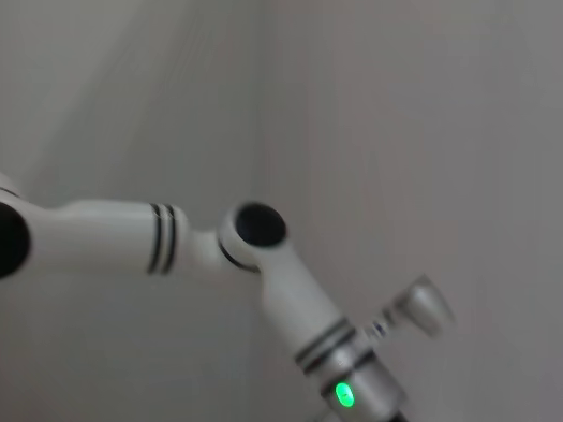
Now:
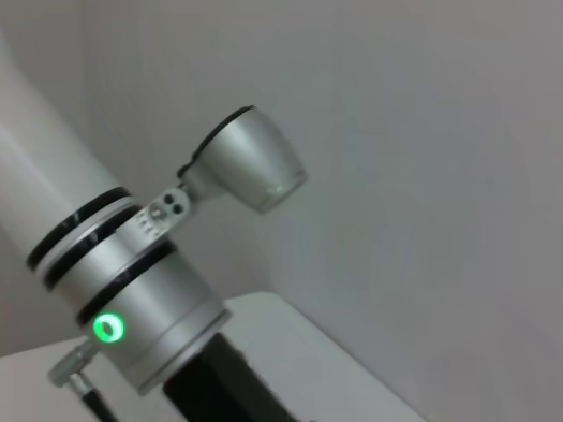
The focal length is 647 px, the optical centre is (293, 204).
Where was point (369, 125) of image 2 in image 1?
[509, 296]
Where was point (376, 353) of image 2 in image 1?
out of view
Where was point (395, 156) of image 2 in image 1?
[531, 323]
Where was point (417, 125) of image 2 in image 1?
[550, 300]
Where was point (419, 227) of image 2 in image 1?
[552, 383]
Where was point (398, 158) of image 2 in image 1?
[534, 325]
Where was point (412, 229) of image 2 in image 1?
[546, 385]
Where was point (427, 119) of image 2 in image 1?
[557, 297]
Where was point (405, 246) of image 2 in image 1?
[540, 399]
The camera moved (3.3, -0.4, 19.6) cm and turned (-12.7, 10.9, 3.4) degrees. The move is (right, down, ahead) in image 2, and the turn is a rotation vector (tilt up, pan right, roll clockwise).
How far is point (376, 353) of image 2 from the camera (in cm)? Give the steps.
Same point in image 1: out of view, so can't triangulate
Depth ~ 64.7 cm
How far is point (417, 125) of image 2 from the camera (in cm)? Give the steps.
Same point in image 1: (550, 300)
Lens distortion: small
Corrected for the turn = (550, 300) rotated by (12.7, -10.9, -3.4) degrees = (415, 143)
Shift in y = 143 - 125 = 18 px
Pixels from centre = 143 - 204 = -61 px
Depth = (focal length * move down - pixels from centre * move ahead) / shift = (647 * (-0.4) - (-61) * 19.6) / 18 = (-258.8 - (-1195.6)) / 18 = 936.8 / 18 = 52.0 cm
